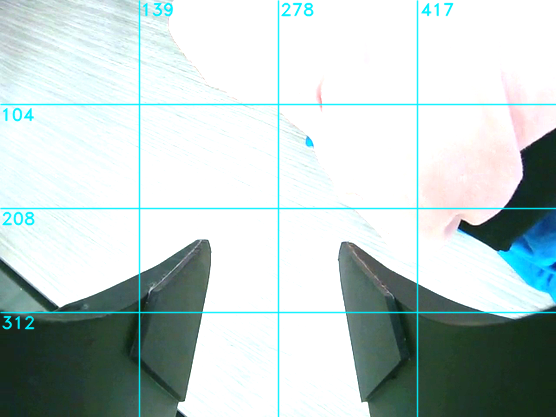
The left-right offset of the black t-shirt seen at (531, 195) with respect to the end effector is 5.0 inches right.
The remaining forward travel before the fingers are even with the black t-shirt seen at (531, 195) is 1.2 inches.
